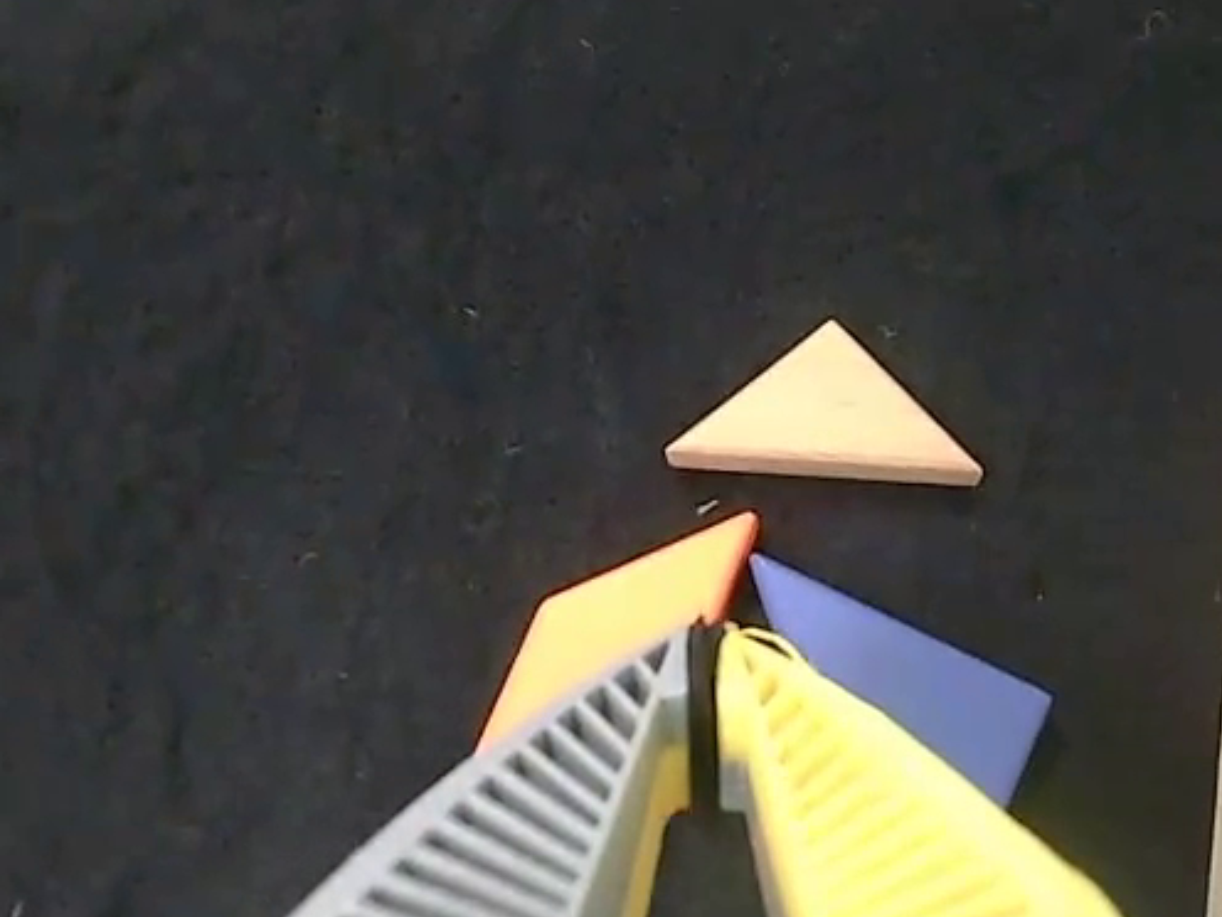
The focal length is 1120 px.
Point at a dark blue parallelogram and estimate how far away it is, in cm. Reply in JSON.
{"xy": [910, 681], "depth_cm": 15.6}
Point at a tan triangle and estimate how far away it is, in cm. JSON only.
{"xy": [826, 415], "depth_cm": 17.2}
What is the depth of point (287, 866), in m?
0.16
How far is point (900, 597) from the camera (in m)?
0.17
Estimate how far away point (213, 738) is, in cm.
16.9
